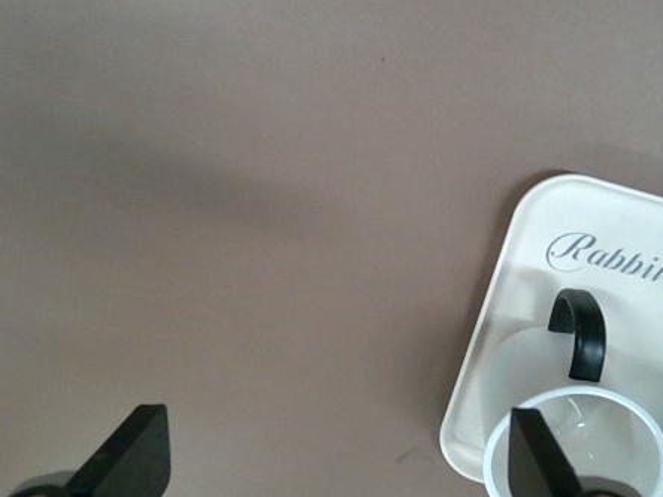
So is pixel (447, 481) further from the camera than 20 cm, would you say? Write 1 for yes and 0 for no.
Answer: 1
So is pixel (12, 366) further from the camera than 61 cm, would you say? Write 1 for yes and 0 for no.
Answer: 0
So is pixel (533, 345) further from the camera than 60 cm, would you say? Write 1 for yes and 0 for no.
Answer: 0
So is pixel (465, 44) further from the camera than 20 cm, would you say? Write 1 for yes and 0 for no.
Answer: 1
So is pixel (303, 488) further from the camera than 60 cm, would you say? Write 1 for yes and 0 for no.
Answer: 0
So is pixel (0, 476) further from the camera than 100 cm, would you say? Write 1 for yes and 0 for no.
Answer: 0
